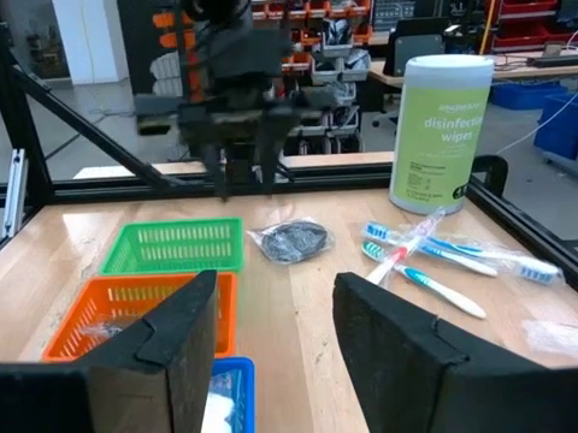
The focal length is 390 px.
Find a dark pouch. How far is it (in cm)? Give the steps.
Pixel: (293, 242)
Edges: (261, 250), (327, 233)
Size in pixels = √((327 − 261)² + (250 − 233)²) = 68 px
Actual size ≈ 9.5 cm
Distance from the camera = focal length × actual size / size in pixels = 390 × 9.5 / 68 = 54.5 cm
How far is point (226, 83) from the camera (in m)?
0.32
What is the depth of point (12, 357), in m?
0.38
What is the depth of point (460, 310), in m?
0.39
